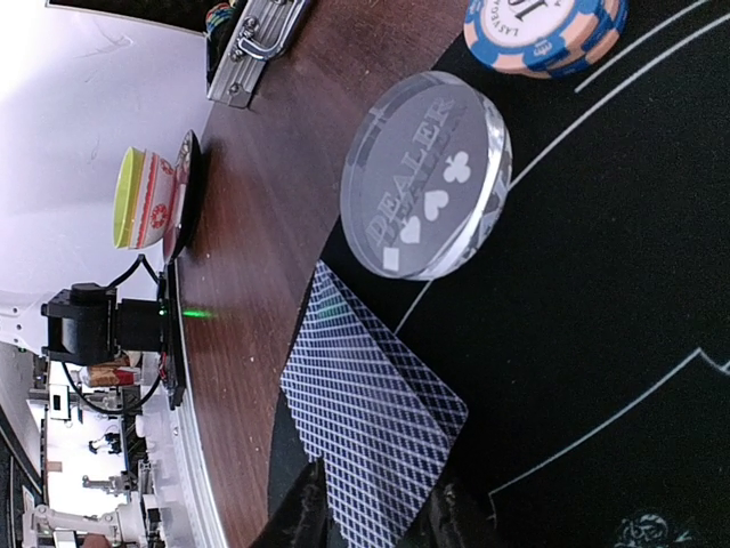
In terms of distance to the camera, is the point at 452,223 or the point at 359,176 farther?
the point at 359,176

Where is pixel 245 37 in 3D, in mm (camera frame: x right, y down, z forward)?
(-86, -160, 223)

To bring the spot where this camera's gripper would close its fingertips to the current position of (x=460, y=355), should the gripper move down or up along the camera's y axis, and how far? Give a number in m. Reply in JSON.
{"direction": "up", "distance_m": 0.033}

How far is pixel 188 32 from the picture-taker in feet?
1.205

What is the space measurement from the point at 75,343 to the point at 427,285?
15.53 inches

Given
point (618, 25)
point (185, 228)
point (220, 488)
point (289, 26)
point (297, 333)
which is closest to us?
point (618, 25)

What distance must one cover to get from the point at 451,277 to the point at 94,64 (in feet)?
1.701

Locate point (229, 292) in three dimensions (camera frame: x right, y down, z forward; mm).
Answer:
(-96, 15, 253)

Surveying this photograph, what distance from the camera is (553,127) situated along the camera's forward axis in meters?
0.077

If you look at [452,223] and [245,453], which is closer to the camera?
[452,223]

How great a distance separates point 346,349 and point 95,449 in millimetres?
3860

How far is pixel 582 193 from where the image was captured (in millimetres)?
72

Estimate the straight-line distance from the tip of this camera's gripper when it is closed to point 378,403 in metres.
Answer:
0.021

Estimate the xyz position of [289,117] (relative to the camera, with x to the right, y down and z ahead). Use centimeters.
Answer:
(-4.6, -8.7, 20.4)

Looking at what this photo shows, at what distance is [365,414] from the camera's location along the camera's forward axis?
0.107m

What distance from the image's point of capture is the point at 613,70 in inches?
2.55

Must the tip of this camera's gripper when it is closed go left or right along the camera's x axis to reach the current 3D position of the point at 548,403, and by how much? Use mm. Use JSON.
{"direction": "right", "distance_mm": 36}

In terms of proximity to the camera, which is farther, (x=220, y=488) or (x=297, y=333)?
(x=220, y=488)

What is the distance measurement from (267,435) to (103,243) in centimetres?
53.5

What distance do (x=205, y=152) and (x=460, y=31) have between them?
34.7 centimetres

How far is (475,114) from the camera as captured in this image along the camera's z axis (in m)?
0.088

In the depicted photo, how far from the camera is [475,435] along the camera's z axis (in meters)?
0.086

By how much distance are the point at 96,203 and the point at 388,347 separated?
0.579m

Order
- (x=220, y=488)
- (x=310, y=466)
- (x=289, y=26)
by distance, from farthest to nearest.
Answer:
(x=220, y=488)
(x=289, y=26)
(x=310, y=466)

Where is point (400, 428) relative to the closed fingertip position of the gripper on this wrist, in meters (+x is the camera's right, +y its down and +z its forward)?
(0.006, -0.013, 0.003)

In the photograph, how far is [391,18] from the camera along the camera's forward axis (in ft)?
0.446

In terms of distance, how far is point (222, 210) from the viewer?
11.37 inches
